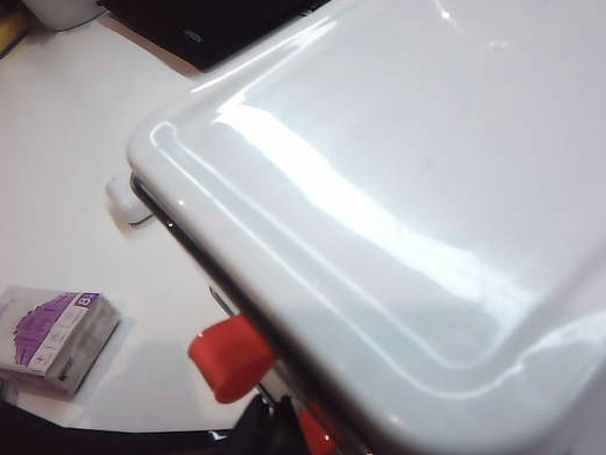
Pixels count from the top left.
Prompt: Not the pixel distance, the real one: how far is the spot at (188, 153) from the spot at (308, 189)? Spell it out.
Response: Four centimetres

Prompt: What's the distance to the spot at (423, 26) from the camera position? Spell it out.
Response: Fourteen centimetres

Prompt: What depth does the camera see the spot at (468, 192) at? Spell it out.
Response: Nine centimetres

